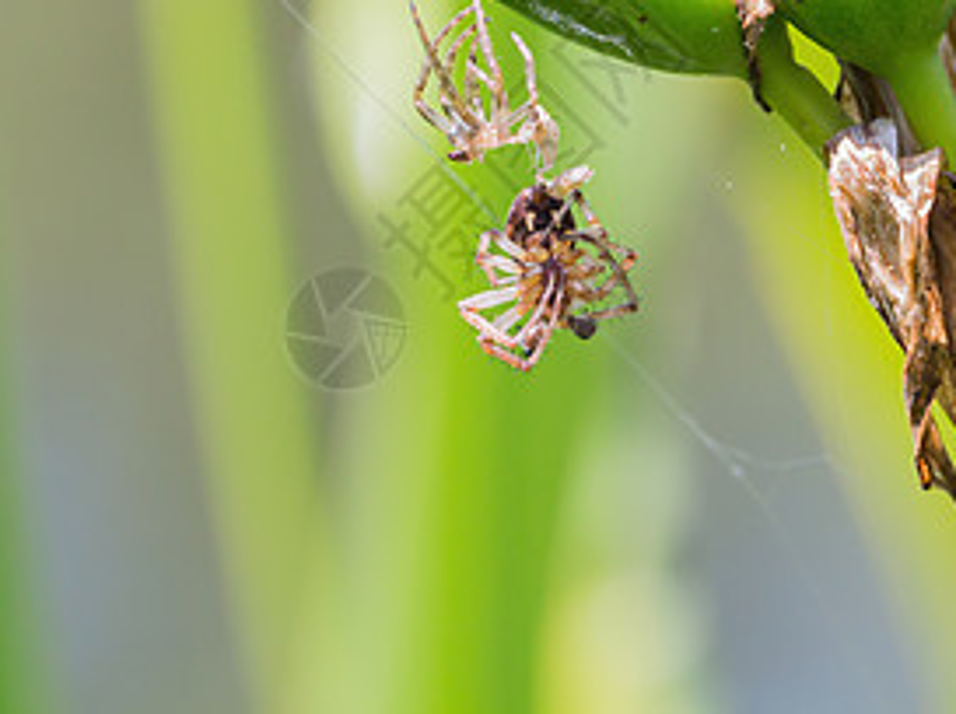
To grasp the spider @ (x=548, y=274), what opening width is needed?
approximately 11 millimetres
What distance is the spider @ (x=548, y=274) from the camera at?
approximately 181 millimetres
